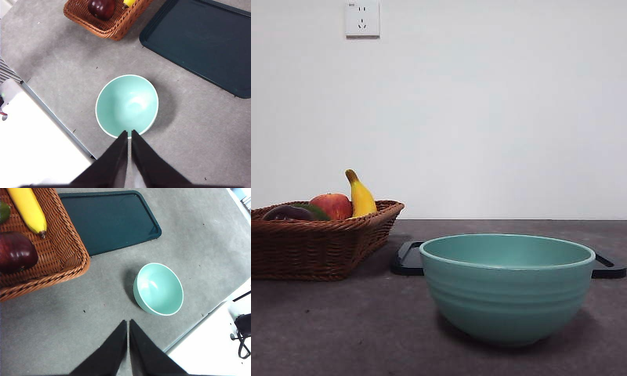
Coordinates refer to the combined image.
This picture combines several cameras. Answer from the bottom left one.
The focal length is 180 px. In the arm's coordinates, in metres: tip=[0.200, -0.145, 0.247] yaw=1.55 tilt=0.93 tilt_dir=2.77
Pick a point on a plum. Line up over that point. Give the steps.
Plum: pixel (17, 252)
Where the gripper would land: (75, 357)
Offset right in the image ≈ -0.115 m
Offset up in the image ≈ 0.135 m
Image right, in the arm's axes = (cos(yaw), sin(yaw)) = (cos(1.55), sin(1.55)) = (0.021, 1.000)
Image up, in the arm's axes = (-sin(yaw), cos(yaw)) = (-1.000, 0.021)
Move = offset right × image right + offset up × image up = -0.115 × (0.021, 1.000) + 0.135 × (-1.000, 0.021) = (-0.137, -0.112) m
New position = tip + move = (0.200, -0.145) + (-0.137, -0.112) = (0.063, -0.257) m
Length of the move = √((-0.137)² + (-0.112)²) = 0.177 m
Already lined up (within 0.02 m)? 0.177 ≥ 0.02, so no
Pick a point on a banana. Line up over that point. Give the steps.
Banana: pixel (27, 208)
Where the gripper would land: (75, 357)
Offset right in the image ≈ -0.125 m
Offset up in the image ≈ 0.234 m
Image right, in the arm's axes = (cos(yaw), sin(yaw)) = (cos(1.55), sin(1.55)) = (0.021, 1.000)
Image up, in the arm's axes = (-sin(yaw), cos(yaw)) = (-1.000, 0.021)
Move = offset right × image right + offset up × image up = -0.125 × (0.021, 1.000) + 0.234 × (-1.000, 0.021) = (-0.237, -0.120) m
New position = tip + move = (0.200, -0.145) + (-0.237, -0.120) = (-0.037, -0.265) m
Length of the move = √((-0.237)² + (-0.120)²) = 0.266 m
Already lined up (within 0.02 m)? 0.266 ≥ 0.02, so no
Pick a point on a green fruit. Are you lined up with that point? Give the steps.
Green fruit: pixel (4, 211)
Where the gripper would land: (75, 357)
Offset right in the image ≈ -0.154 m
Offset up in the image ≈ 0.212 m
Image right, in the arm's axes = (cos(yaw), sin(yaw)) = (cos(1.55), sin(1.55)) = (0.021, 1.000)
Image up, in the arm's axes = (-sin(yaw), cos(yaw)) = (-1.000, 0.021)
Move = offset right × image right + offset up × image up = -0.154 × (0.021, 1.000) + 0.212 × (-1.000, 0.021) = (-0.215, -0.150) m
New position = tip + move = (0.200, -0.145) + (-0.215, -0.150) = (-0.015, -0.295) m
Length of the move = √((-0.215)² + (-0.150)²) = 0.262 m
Lined up (within 0.02 m)? 0.262 ≥ 0.02, so no
